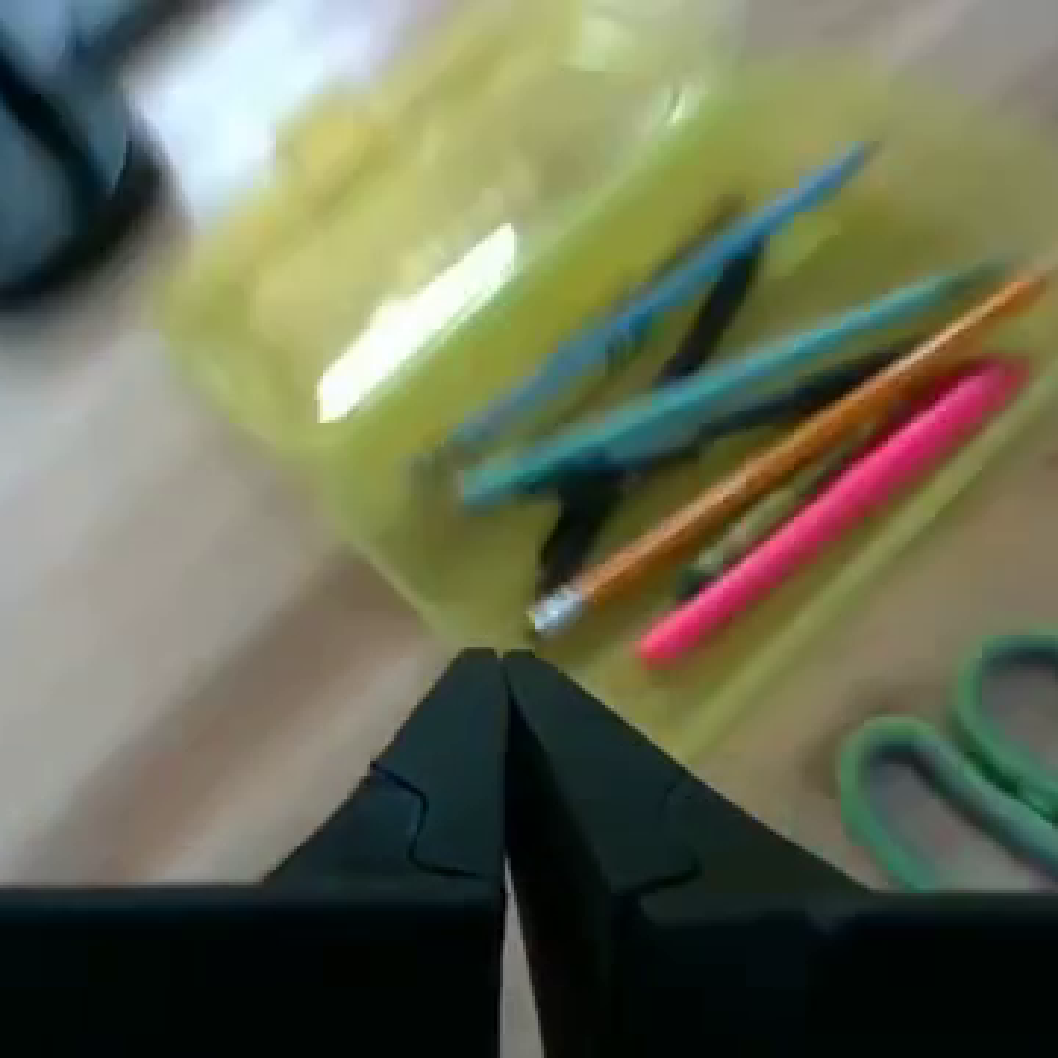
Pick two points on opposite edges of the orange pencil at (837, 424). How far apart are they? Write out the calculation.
True span ≈ 18.5 cm
Edges: (534, 631), (1047, 283)
Apparent span = √((1047 − 534)² + (631 − 283)²) = 620 px
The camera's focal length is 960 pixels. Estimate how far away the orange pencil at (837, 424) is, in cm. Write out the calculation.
Distance from the camera = focal length × true span / apparent span = 960 × 18.5 / 620 = 28.6 cm
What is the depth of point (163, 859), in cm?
29.2
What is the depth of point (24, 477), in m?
0.377
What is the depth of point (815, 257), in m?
0.313
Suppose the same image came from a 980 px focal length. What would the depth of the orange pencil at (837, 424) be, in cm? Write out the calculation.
Distance from the camera = focal length × true span / apparent span = 980 × 18.5 / 620 = 29.2 cm
